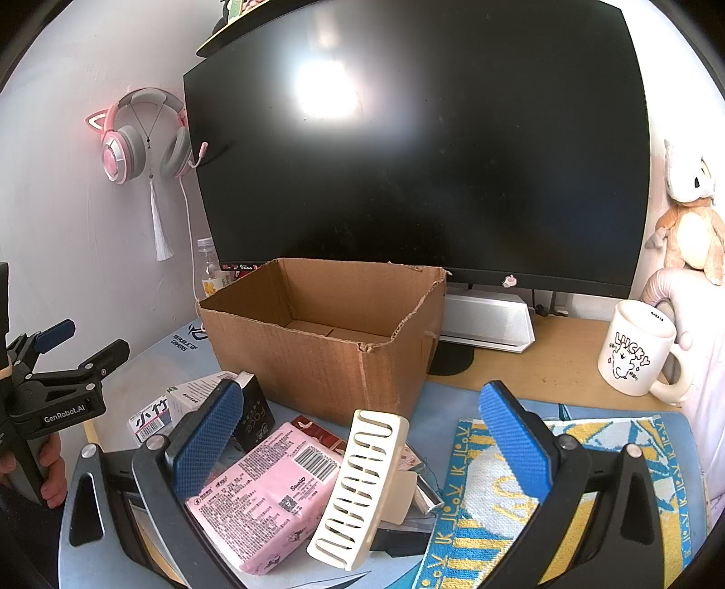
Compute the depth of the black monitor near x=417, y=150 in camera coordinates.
~24.8cm

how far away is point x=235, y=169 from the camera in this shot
~33.2cm

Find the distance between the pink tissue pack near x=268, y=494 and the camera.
~13.8cm

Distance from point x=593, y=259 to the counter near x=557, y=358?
~13.4cm

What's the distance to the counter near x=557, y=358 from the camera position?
~28.7cm

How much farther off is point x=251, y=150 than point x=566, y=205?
~9.5cm

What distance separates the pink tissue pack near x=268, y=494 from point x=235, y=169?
~38.1cm

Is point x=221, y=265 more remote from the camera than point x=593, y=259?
Yes

